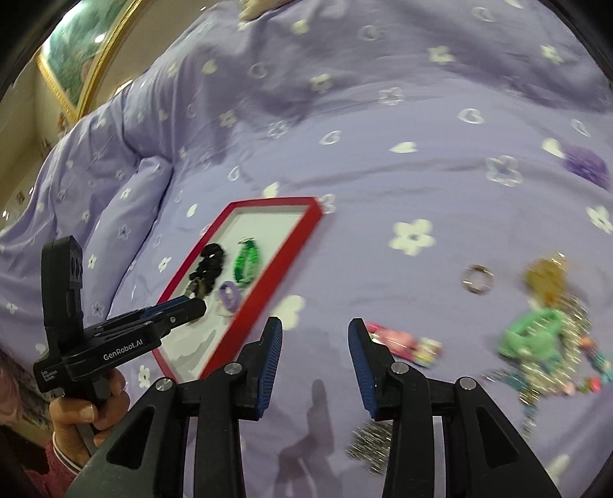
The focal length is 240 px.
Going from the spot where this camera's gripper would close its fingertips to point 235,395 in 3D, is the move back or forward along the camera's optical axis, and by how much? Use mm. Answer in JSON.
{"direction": "back", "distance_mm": 62}

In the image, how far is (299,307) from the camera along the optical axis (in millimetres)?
231

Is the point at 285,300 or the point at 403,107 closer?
the point at 285,300

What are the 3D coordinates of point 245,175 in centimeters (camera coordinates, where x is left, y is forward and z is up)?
(14.1, 46.3, 18.5)

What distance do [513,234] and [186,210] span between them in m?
0.649

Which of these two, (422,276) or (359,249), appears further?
(359,249)

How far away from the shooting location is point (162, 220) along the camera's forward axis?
0.607 meters

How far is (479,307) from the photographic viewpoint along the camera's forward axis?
0.147 meters

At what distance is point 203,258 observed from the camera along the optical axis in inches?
15.12

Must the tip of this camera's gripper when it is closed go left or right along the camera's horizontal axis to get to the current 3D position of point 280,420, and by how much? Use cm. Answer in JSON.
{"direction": "left", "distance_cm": 2.7}

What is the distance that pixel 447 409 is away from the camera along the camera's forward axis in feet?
0.199

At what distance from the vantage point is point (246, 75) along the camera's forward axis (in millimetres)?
378

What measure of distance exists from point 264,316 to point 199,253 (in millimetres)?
221

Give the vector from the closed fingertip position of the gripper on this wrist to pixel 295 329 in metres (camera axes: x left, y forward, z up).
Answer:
(0.016, 0.087, -0.026)

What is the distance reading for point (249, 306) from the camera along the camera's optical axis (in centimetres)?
23.6

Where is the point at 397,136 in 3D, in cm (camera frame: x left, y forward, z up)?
(-12.9, 29.8, 18.8)

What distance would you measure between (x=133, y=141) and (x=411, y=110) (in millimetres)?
915

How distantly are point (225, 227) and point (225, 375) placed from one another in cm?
38.1

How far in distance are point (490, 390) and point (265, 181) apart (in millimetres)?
455

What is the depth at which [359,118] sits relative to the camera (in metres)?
0.355

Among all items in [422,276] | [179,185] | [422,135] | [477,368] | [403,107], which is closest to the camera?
[477,368]

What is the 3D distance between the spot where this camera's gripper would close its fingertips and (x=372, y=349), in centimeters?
4.7

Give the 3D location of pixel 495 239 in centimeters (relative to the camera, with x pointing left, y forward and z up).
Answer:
(-16.7, 16.5, 2.2)

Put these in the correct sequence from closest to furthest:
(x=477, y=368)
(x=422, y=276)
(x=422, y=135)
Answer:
(x=477, y=368)
(x=422, y=276)
(x=422, y=135)

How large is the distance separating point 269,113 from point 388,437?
562 mm

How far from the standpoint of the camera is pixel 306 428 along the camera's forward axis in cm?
14.9
